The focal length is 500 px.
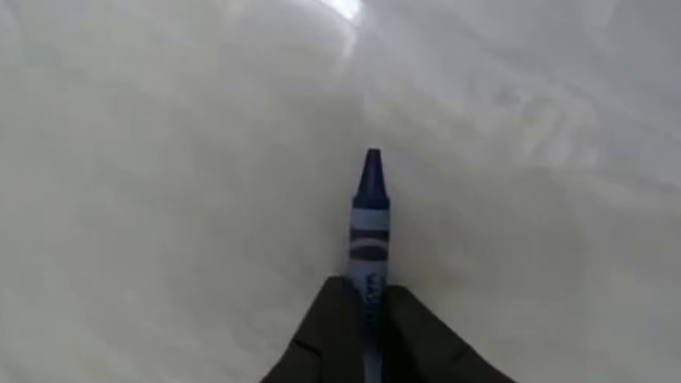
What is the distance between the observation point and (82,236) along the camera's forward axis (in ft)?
0.285

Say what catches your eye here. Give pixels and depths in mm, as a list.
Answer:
- dark blue crayon [369, 213]: 90 mm

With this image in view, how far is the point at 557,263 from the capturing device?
0.088 meters

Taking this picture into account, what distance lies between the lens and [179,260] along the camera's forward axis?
0.285 feet

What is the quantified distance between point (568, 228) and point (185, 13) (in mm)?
76

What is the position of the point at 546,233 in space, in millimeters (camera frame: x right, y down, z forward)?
(36, 7, 88)

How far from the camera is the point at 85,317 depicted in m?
0.087

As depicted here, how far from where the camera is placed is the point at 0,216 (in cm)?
8.6

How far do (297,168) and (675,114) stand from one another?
2.58 inches

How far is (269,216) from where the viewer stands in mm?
87

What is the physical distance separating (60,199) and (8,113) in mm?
17

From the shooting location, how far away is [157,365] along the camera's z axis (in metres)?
0.087

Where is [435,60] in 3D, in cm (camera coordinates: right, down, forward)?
(1.6, -2.2, 8.6)

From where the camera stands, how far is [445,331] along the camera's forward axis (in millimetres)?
80

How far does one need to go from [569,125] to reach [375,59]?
3.5 cm
